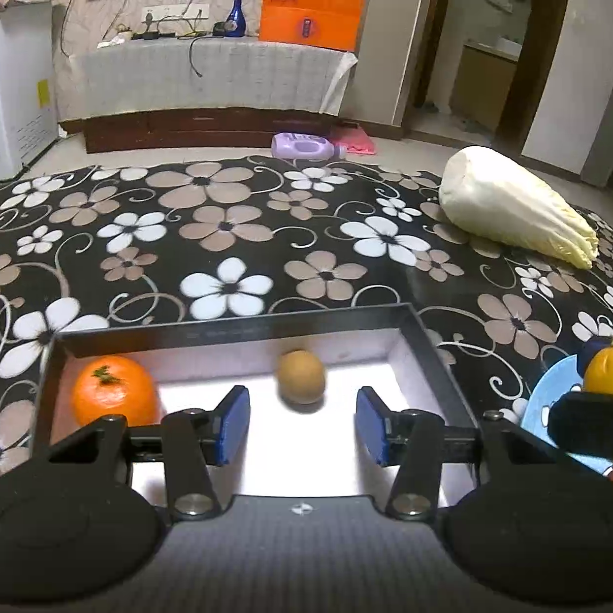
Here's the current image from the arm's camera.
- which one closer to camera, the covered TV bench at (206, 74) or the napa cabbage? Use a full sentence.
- Between the covered TV bench and the napa cabbage, the lens is nearest to the napa cabbage.
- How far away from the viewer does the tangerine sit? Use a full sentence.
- The tangerine has a depth from the camera of 5.2 inches.
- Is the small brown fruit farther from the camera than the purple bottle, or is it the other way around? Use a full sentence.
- Looking at the small brown fruit and the purple bottle, the one further back is the purple bottle.
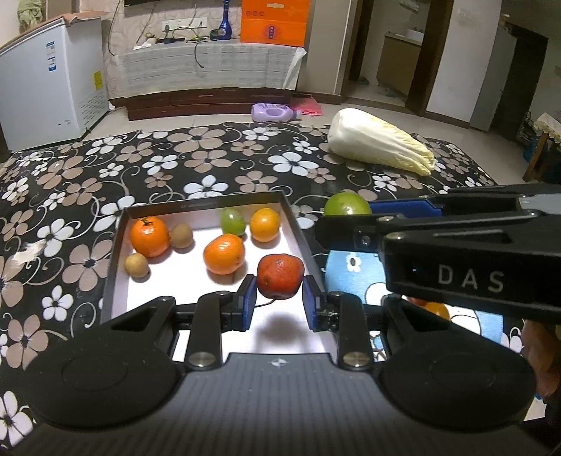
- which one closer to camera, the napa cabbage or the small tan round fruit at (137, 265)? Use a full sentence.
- Between the napa cabbage and the small tan round fruit at (137, 265), the lens is nearest to the small tan round fruit.
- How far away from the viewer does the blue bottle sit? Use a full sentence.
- The blue bottle has a depth from the camera of 56.1 inches.
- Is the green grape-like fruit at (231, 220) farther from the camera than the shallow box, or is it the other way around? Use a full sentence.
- Looking at the green grape-like fruit at (231, 220) and the shallow box, the one further back is the green grape-like fruit.
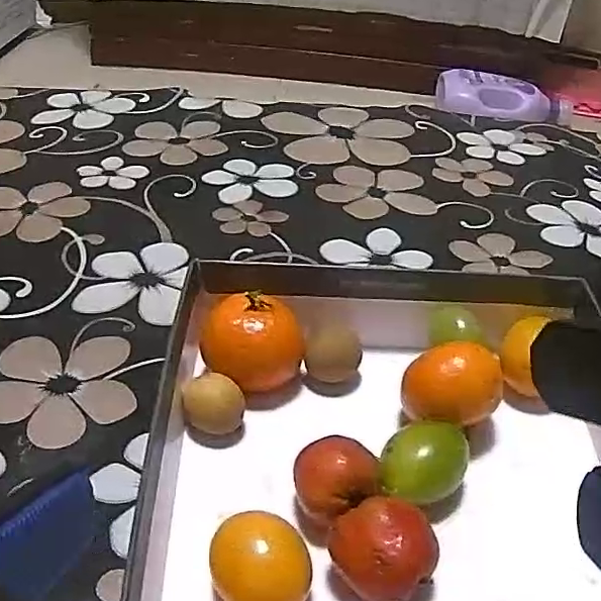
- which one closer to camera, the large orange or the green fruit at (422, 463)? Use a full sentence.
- Between the large orange and the green fruit at (422, 463), the lens is nearest to the green fruit.
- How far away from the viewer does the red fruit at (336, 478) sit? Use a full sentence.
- The red fruit at (336, 478) has a depth from the camera of 9.7 inches.
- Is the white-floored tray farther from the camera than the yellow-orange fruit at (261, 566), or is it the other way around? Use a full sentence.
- Looking at the white-floored tray and the yellow-orange fruit at (261, 566), the one further back is the white-floored tray.
